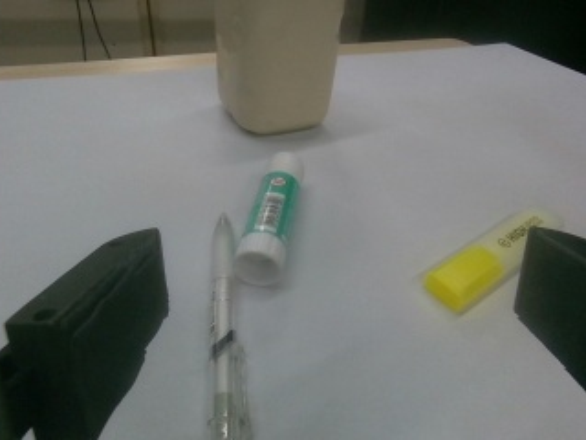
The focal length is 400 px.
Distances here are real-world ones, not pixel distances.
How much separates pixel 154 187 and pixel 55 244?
68 mm

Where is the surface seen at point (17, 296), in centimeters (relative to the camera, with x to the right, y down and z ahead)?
(-13.2, 3.6, 19.2)

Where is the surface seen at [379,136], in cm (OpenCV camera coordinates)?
(7.7, -7.3, 34.9)

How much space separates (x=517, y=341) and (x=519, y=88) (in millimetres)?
392

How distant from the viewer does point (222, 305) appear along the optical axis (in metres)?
0.194

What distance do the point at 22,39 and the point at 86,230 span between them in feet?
4.249

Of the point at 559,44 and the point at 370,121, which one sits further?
the point at 559,44

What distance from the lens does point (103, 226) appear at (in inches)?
9.14

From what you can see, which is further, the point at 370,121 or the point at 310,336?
the point at 370,121

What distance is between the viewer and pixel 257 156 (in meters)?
0.304

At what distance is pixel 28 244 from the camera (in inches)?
8.52

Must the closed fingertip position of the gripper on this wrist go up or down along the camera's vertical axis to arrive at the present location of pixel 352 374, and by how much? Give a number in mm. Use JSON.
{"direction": "down", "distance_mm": 62}

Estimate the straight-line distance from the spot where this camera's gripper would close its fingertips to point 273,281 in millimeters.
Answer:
96

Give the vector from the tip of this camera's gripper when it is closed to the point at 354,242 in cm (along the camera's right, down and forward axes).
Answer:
(2.5, 0.6, 12.8)

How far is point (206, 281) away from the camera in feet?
0.687

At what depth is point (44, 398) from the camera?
61 millimetres

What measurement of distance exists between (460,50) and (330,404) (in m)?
0.571

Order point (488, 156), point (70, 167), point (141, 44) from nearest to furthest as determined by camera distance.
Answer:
point (70, 167) < point (488, 156) < point (141, 44)

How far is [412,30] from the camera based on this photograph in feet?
4.594

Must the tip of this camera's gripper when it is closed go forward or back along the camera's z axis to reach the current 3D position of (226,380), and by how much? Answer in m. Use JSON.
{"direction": "forward", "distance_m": 0.055}

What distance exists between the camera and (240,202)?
0.260 metres

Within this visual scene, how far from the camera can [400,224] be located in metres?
0.259

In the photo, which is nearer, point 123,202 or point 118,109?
point 123,202

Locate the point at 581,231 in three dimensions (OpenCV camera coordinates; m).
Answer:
(0.202, 0.008, 0.272)

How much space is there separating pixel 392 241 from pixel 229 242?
3.93 inches

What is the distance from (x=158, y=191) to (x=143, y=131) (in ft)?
0.270

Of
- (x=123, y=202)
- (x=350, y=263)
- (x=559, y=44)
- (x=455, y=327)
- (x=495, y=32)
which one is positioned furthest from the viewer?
(x=495, y=32)
